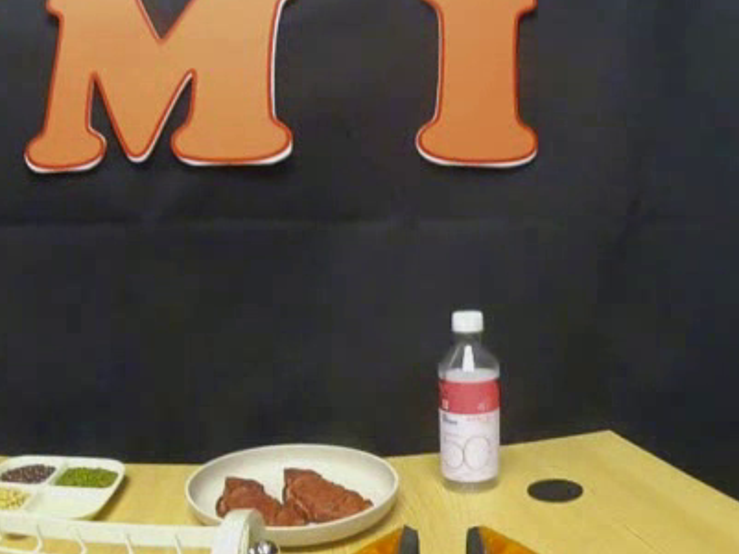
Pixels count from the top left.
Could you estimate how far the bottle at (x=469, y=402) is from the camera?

Maybe 540 millimetres.

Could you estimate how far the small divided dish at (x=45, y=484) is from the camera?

Maybe 520 millimetres.

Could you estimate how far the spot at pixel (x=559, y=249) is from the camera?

Maybe 758 millimetres.

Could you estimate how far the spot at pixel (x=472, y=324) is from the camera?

Maybe 558 millimetres.

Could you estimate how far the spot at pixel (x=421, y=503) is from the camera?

Maybe 526 millimetres.

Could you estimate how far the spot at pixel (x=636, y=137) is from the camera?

Maybe 768 millimetres.

